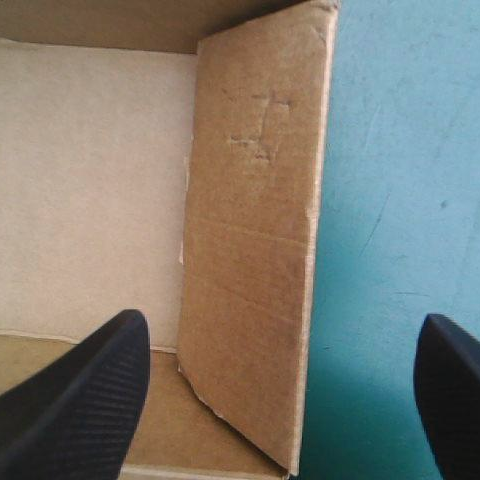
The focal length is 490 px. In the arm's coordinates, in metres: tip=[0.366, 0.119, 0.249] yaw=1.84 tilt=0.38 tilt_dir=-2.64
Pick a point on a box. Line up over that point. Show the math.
Box: at (123, 157)
Going straight down, the gripper lands at: (294, 304)
Gap right in the image ≈ -0.107 m
Gap up in the image ≈ 0.066 m
Image right, in the arm's axes = (cos(yaw), sin(yaw)) = (cos(1.84), sin(1.84)) = (-0.266, 0.964)
Image up, in the arm's axes = (-sin(yaw), cos(yaw)) = (-0.964, -0.266)
Move = gap right * image right + gap up * image up = -0.107 * (-0.266, 0.964) + 0.066 * (-0.964, -0.266) = (-0.035, -0.121) m
New position = tip + move = (0.366, 0.119) + (-0.035, -0.121) = (0.331, -0.002) m
Length of the move = sqrt((-0.035)^2 + (-0.121)^2) = 0.126 m
Lined up before moving (within 0.02 m)? 0.126 >= 0.02, so no
